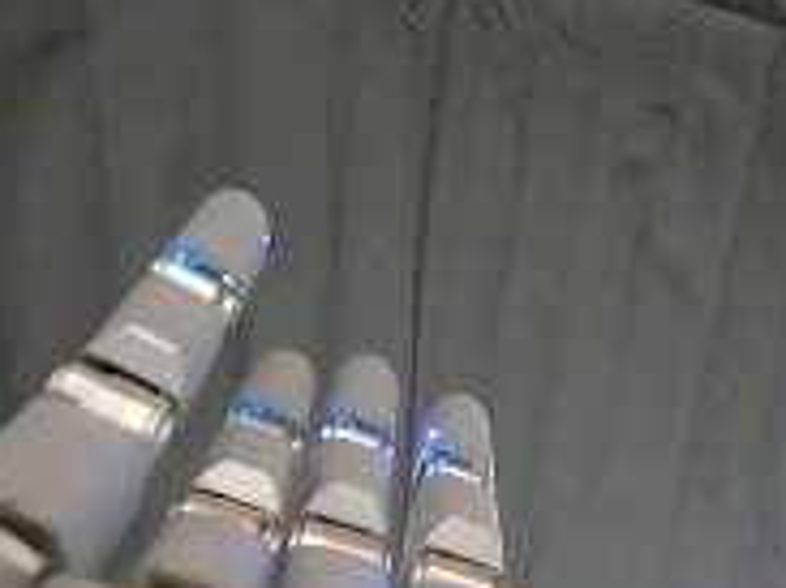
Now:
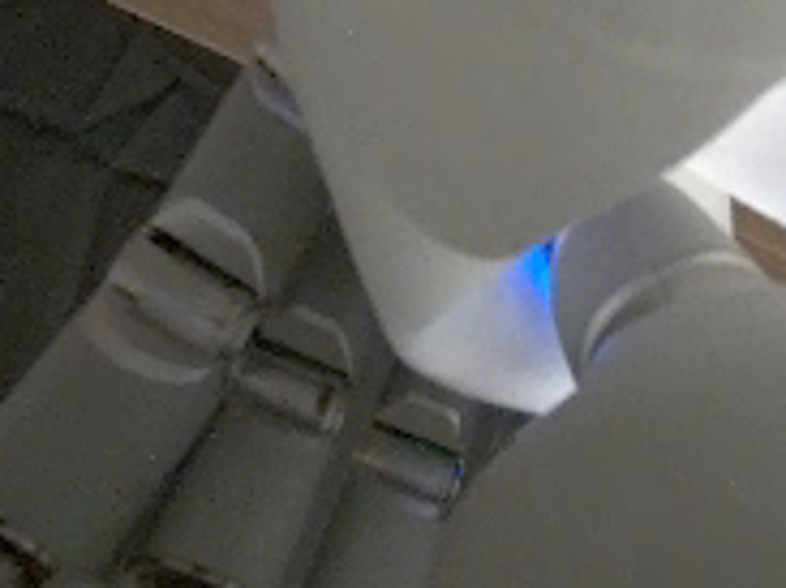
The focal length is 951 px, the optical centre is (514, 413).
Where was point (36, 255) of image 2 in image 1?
out of view
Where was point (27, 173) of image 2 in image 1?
out of view
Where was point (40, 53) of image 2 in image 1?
out of view
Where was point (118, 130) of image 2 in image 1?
out of view
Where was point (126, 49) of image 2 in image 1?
out of view
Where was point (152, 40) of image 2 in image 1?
out of view
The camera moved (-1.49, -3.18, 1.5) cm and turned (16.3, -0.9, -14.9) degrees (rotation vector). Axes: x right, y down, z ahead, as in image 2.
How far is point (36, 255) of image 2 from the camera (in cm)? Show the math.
Same point in image 1: out of view, so can't triangulate
Estimated depth ≈ 70.3 cm
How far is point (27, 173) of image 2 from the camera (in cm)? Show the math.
Same point in image 1: out of view, so can't triangulate
Estimated depth ≈ 68.4 cm
